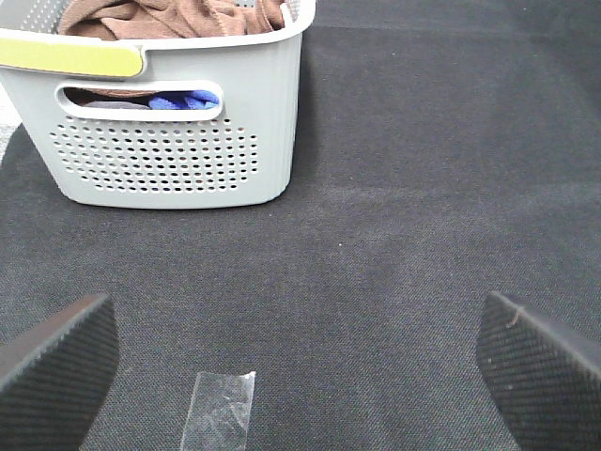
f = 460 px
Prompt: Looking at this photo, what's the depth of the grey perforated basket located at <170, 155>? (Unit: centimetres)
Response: 40.0

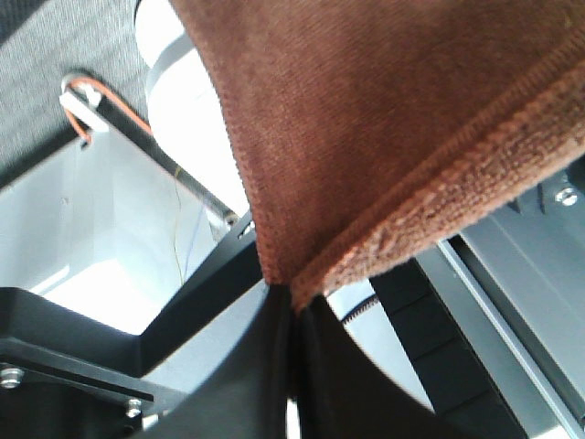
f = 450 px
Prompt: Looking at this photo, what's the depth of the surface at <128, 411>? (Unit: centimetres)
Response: 25.2

